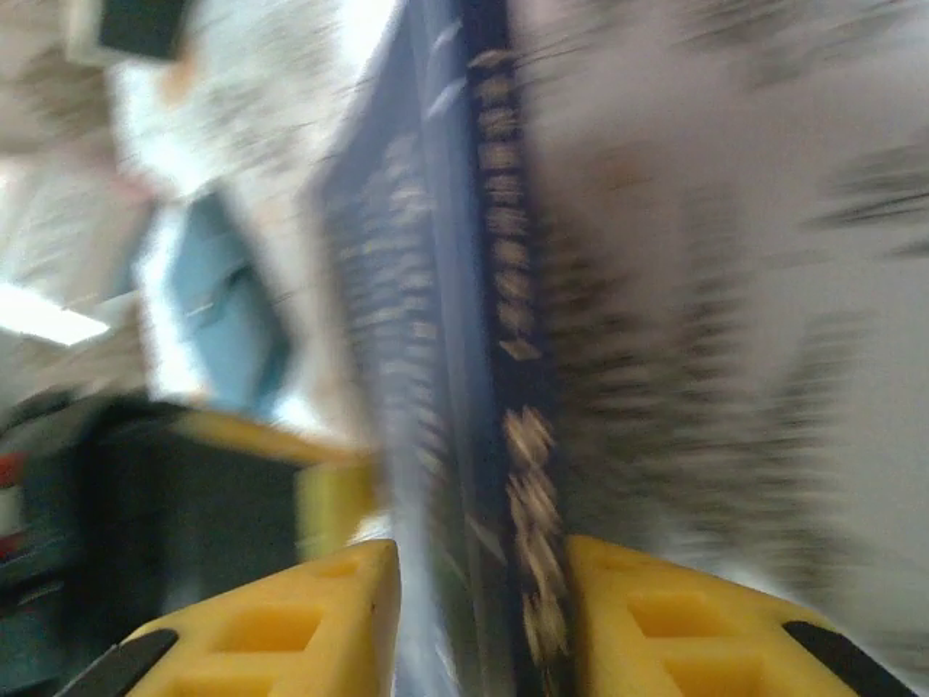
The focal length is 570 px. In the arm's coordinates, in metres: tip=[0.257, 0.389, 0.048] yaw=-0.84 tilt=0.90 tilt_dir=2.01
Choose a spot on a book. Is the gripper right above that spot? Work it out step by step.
Book: at (494, 291)
Going straight down, the gripper lands at: (614, 494)
Offset right in the image ≈ 0.013 m (as if seen from straight overhead; perspective puts the point's pixel left of the landing spot)
Offset up in the image ≈ 0.046 m
Image right, in the arm's axes = (cos(yaw), sin(yaw)) = (cos(-0.84), sin(-0.84)) = (0.667, -0.745)
Image up, in the arm's axes = (-sin(yaw), cos(yaw)) = (0.745, 0.667)
Move = offset right · image right + offset up · image up = 0.013 · (0.667, -0.745) + 0.046 · (0.745, 0.667) = (0.043, 0.021) m
Target = tip + move = (0.257, 0.389) + (0.043, 0.021) = (0.300, 0.410) m
Length of the move = √(0.043² + 0.021²) = 0.048 m
Lined up (within 0.02 m)? 0.048 ≥ 0.02, so no
